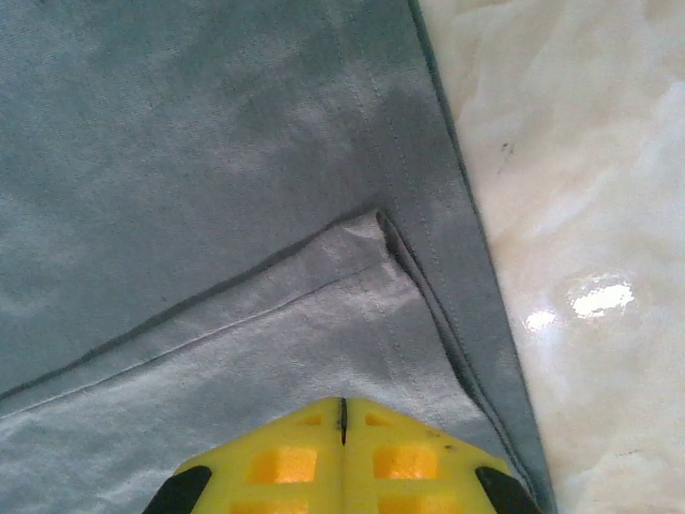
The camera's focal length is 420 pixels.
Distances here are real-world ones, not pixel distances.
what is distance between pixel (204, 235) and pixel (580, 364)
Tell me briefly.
Close to 13.7 cm.
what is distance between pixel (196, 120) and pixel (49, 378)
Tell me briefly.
Close to 14.2 cm.
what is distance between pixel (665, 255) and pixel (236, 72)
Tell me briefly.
Close to 14.1 cm.
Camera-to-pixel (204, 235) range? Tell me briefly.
The camera is 15.1 cm from pixel (204, 235).
